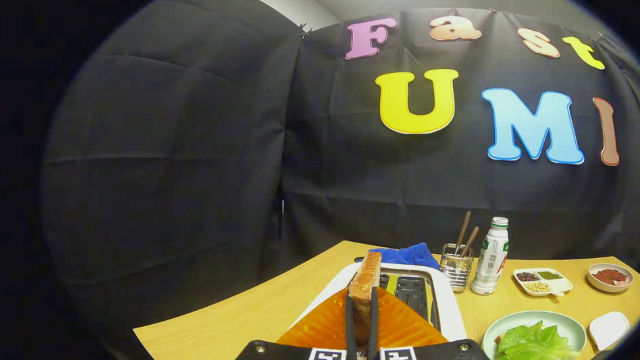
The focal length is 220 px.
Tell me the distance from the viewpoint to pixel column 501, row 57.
0.486 m
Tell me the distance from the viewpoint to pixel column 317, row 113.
0.931 m
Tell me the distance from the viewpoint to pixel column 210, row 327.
0.270 m
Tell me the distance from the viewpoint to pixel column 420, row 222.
0.663 m
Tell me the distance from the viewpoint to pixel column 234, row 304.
0.362 m
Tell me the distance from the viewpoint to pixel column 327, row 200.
0.883 m
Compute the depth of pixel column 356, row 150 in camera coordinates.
0.820 m
